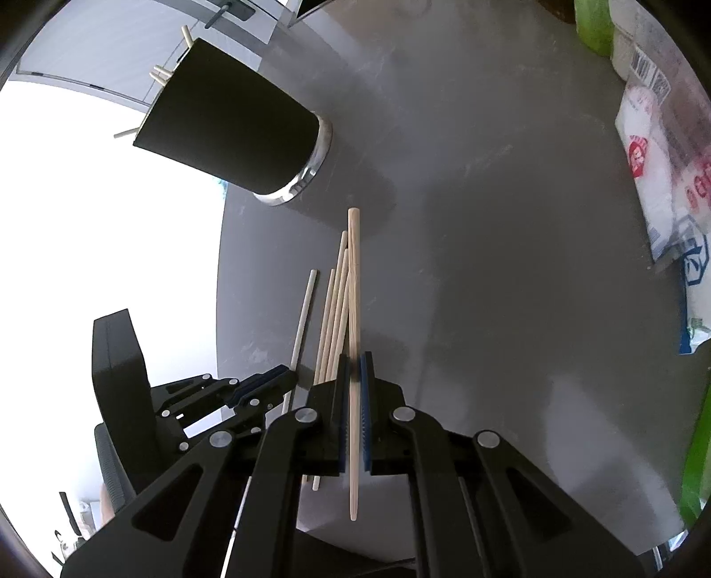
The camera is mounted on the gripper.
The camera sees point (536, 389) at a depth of 12.5 cm.
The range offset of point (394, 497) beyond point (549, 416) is 4.6 cm.
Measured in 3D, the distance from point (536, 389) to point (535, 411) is 1.4 cm.
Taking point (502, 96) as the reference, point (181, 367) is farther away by 101.9 cm.
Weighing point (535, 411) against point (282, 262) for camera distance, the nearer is point (535, 411).
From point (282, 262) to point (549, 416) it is 24.6 cm.
